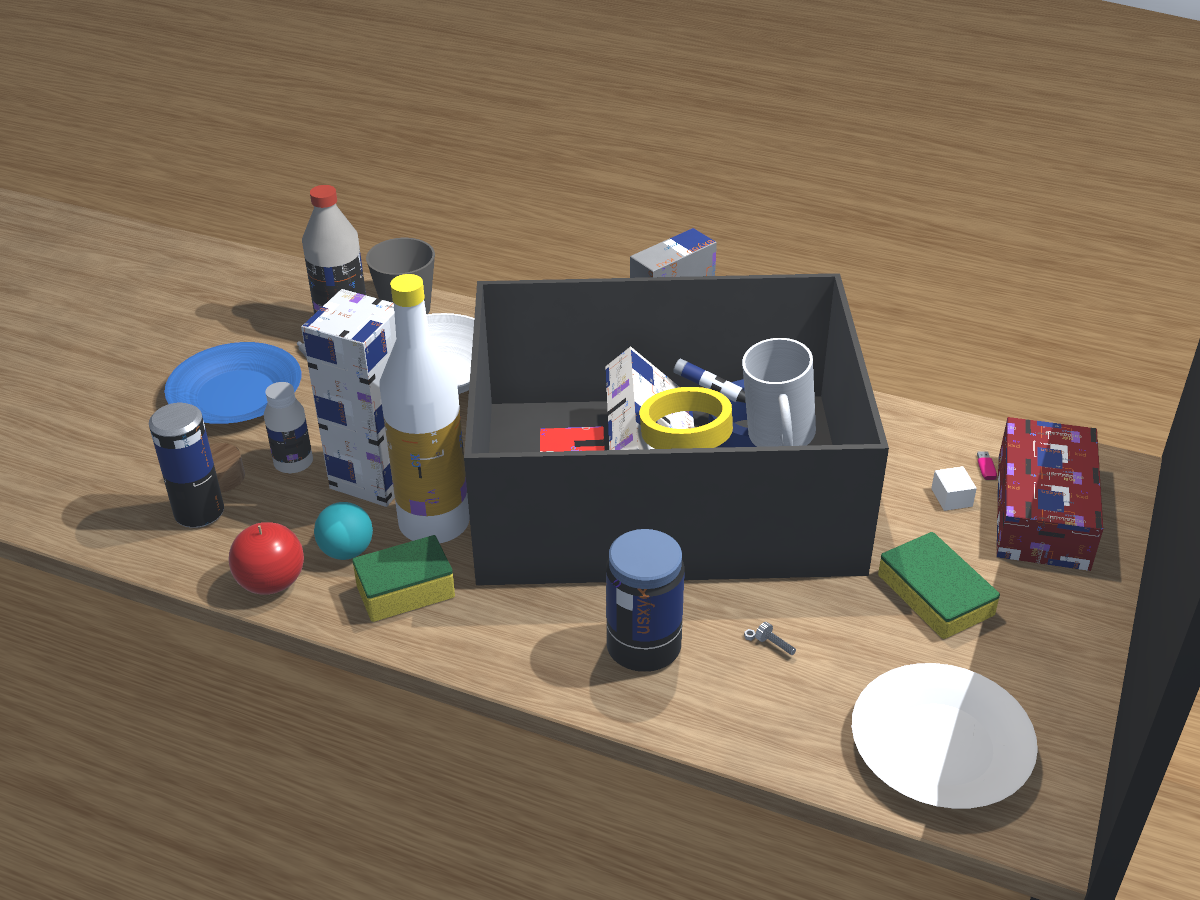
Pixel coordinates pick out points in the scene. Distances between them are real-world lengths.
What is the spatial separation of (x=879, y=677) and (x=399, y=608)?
469mm

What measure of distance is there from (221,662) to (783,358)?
1.147m

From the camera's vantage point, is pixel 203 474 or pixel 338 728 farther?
pixel 338 728

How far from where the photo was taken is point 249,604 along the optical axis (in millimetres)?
1425

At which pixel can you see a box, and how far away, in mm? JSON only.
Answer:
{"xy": [1049, 494], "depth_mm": 1451}

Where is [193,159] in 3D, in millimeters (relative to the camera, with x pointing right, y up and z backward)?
(-992, 709, -3466)

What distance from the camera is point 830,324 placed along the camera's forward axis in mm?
1597

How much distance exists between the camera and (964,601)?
4.518 ft

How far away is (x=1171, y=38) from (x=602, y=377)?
9.792 ft

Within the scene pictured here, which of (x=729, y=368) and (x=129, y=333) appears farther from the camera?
(x=129, y=333)

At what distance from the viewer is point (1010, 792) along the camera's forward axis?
4.001 feet

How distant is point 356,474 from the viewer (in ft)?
4.992

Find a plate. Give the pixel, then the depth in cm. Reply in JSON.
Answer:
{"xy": [944, 735], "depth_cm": 128.6}

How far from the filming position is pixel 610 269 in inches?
121.03

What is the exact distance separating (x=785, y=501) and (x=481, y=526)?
0.975 ft

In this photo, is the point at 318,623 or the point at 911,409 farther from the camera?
the point at 911,409

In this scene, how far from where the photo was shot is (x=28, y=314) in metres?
1.821

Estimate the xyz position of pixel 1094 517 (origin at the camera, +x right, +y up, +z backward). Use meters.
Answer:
(0.496, -0.068, -1.424)

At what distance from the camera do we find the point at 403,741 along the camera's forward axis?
2.104 m
